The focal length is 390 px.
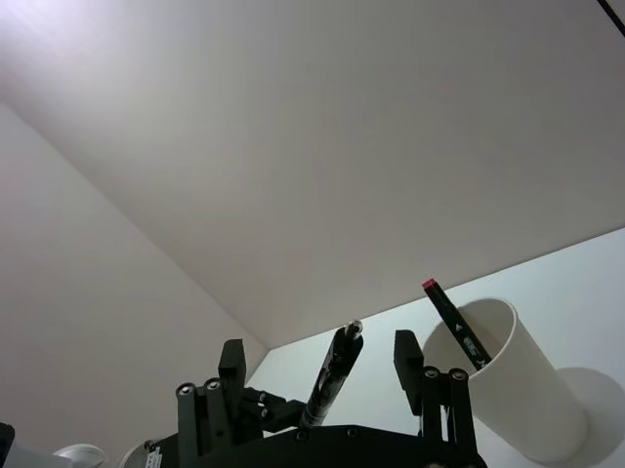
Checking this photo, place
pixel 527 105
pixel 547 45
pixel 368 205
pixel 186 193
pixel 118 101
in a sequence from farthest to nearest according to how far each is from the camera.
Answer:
pixel 186 193
pixel 118 101
pixel 368 205
pixel 527 105
pixel 547 45

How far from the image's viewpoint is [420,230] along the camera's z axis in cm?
57.4

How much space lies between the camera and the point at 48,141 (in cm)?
91.7

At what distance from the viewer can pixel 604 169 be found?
400 mm

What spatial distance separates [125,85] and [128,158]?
0.631ft

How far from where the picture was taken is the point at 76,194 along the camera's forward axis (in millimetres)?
887

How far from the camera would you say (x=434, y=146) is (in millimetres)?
481

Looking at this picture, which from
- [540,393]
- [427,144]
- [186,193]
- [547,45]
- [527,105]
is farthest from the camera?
[186,193]

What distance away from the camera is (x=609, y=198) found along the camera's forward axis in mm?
415

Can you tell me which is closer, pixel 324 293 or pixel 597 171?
pixel 597 171

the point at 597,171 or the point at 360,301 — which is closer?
the point at 597,171

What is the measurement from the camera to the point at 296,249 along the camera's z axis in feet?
2.46

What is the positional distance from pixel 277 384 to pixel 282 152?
487mm

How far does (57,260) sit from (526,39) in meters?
0.90

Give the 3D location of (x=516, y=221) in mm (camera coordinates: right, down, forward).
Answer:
(261, -16, 487)

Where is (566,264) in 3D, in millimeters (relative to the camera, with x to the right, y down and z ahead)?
(302, 36, 450)

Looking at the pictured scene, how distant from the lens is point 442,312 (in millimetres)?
330

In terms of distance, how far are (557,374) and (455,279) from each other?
30.8 centimetres

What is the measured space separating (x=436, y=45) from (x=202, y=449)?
42.6 cm

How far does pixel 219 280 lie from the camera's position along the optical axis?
3.269 feet

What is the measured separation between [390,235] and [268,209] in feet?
0.77

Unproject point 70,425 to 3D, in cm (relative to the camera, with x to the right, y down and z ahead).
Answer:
(-45.2, 36.1, 71.7)

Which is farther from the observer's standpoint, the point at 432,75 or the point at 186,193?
the point at 186,193
